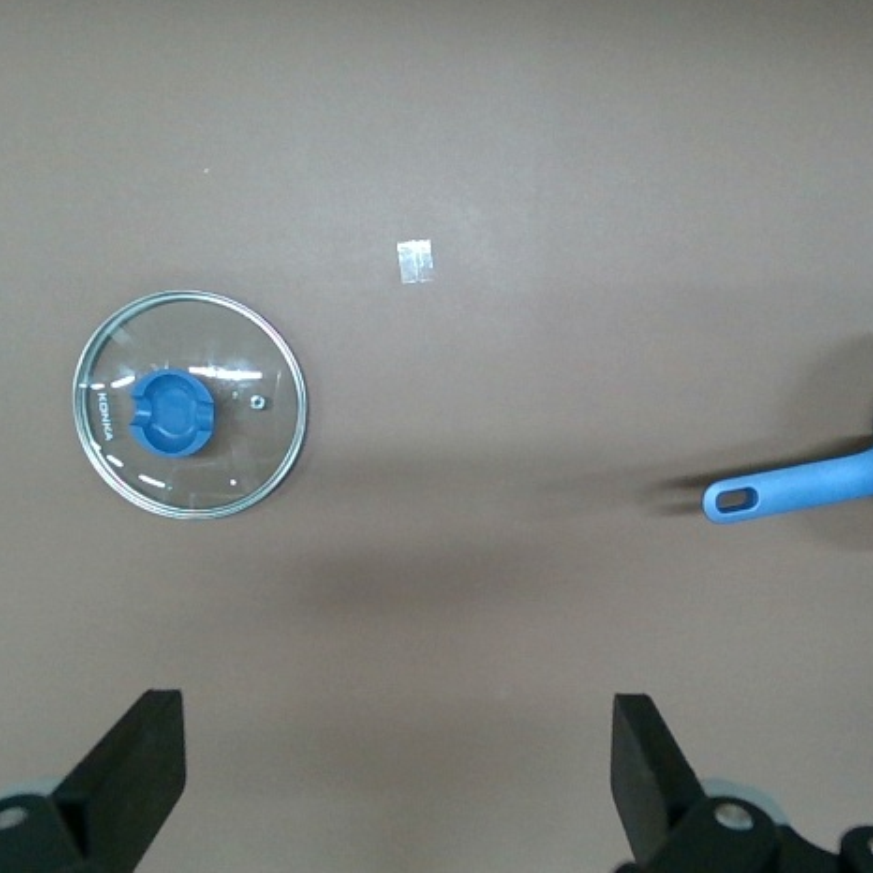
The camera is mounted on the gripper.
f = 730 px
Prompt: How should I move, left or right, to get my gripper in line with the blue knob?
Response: left

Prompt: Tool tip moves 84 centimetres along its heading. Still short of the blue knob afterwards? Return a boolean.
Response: false

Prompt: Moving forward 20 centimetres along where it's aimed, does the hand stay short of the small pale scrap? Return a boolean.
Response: true

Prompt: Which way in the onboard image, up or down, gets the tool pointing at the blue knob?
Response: up

